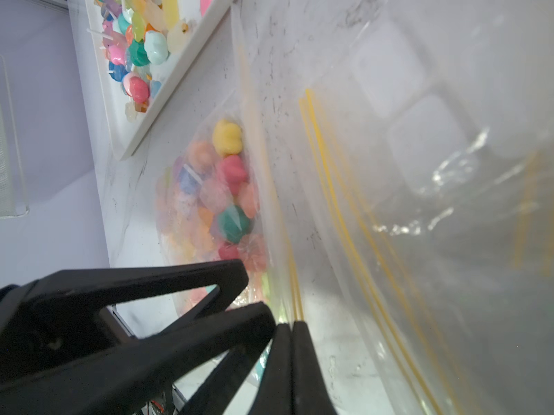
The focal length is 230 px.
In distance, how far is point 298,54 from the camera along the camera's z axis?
11.2 cm

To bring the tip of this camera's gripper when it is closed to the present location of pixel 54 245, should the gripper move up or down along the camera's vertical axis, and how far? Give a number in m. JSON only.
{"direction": "down", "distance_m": 0.032}

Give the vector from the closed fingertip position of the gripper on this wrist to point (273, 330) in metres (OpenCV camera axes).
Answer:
(-0.007, -0.003, -0.002)

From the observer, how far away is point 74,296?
9.4 cm

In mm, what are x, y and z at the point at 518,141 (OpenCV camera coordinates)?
(67, -17, 60)

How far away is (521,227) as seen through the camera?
0.206 ft

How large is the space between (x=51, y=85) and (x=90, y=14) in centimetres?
31.8

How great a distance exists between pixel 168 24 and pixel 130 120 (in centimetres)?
14.3

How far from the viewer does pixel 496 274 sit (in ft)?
0.22

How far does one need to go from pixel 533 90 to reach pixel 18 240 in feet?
2.57

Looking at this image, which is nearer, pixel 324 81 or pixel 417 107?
pixel 417 107

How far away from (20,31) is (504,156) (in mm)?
867

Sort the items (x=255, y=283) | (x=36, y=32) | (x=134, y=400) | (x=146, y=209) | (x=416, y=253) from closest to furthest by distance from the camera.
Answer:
(x=134, y=400)
(x=416, y=253)
(x=255, y=283)
(x=146, y=209)
(x=36, y=32)

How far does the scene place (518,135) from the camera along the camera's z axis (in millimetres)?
60

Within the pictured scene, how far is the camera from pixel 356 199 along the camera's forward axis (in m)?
0.10

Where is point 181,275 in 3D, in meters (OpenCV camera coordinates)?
(-0.043, 0.029, 0.109)

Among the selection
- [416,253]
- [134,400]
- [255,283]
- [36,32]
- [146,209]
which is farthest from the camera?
[36,32]

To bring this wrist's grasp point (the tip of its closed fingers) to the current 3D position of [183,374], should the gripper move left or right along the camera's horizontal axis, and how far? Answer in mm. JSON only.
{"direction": "left", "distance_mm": 33}

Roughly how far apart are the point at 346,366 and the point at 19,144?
750 mm

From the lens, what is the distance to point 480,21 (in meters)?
0.06

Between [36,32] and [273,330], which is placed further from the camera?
[36,32]

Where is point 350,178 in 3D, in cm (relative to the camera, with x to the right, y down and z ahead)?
(3.2, -1.2, 9.9)

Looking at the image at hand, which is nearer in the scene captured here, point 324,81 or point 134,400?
point 134,400

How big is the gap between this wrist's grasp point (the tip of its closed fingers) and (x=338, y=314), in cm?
3.1

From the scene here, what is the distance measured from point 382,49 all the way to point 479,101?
0.04 m

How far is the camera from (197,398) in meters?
0.08

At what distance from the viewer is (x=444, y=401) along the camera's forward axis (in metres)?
0.09
